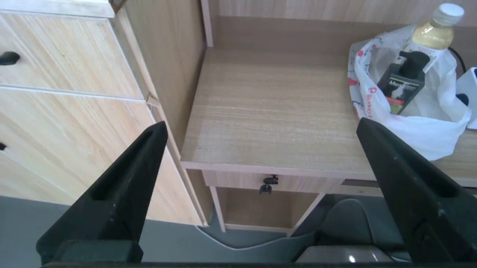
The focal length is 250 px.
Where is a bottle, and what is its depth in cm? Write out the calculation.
Location: (429, 41)
Edges: (424, 23), (450, 45)
Apparent size = √((450 - 424)² + (45 - 23)²) = 34 px
True size ≈ 5.9 cm
Depth = focal length · true size / apparent size = 250 · 5.9 / 34 = 43.4 cm
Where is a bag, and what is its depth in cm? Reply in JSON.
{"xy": [429, 125], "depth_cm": 38.3}
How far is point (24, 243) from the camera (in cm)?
106.8
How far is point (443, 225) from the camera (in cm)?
7.5
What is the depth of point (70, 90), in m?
0.374
